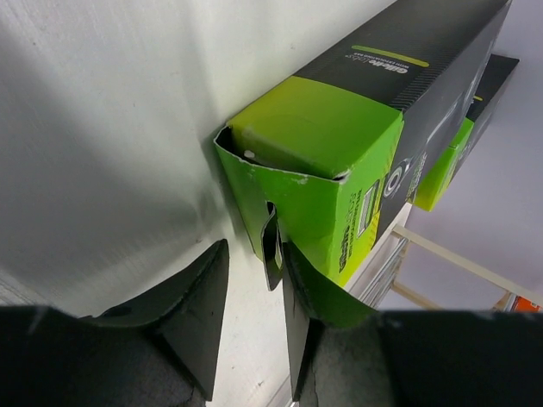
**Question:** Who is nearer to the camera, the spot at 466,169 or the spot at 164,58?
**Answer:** the spot at 164,58

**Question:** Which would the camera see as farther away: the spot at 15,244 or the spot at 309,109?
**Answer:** the spot at 309,109

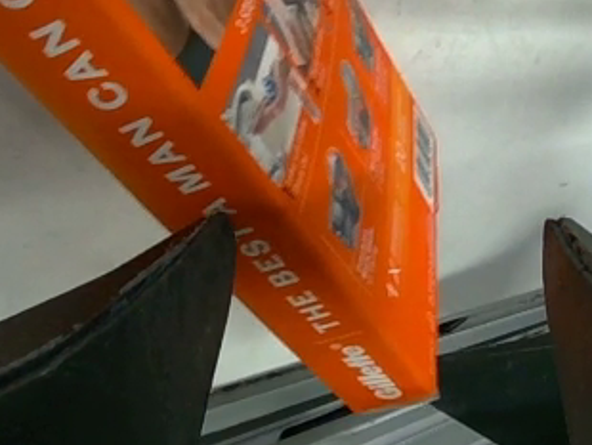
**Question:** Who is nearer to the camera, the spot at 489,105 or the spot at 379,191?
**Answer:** the spot at 379,191

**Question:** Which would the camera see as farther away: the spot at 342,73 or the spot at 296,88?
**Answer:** the spot at 342,73

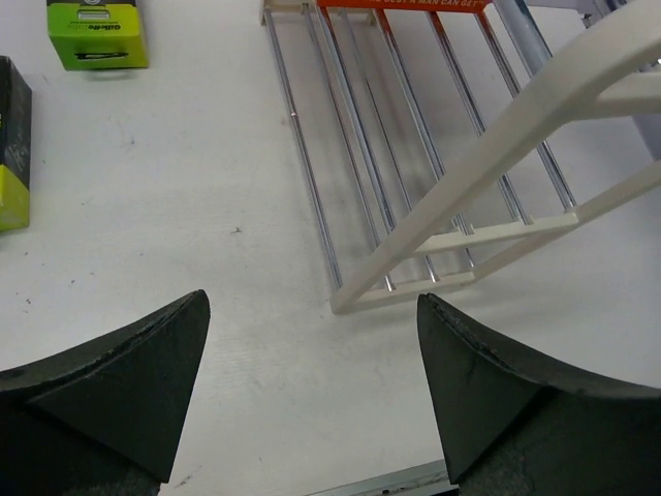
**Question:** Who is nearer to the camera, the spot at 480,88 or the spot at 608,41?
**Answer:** the spot at 608,41

